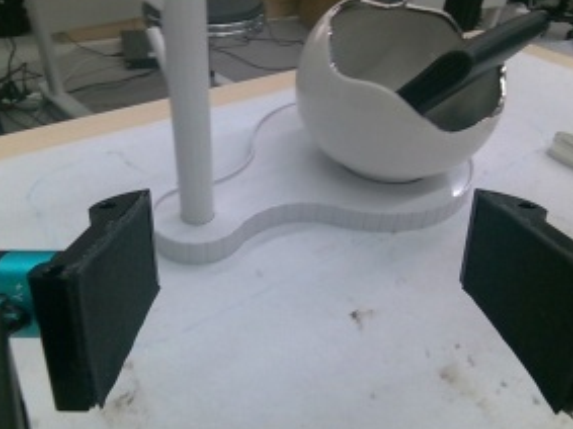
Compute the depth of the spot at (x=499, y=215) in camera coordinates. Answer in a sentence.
The camera is 3.7 inches from the spot at (x=499, y=215).
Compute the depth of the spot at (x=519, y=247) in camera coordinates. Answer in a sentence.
The camera is 3.5 inches from the spot at (x=519, y=247).
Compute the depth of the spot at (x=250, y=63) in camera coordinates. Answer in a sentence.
The camera is 83.8 inches from the spot at (x=250, y=63).
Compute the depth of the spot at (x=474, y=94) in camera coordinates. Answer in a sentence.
The camera is 12.2 inches from the spot at (x=474, y=94).
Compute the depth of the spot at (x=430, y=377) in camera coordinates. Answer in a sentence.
The camera is 8.2 inches from the spot at (x=430, y=377).
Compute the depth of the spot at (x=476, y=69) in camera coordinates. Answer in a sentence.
The camera is 8.7 inches from the spot at (x=476, y=69).
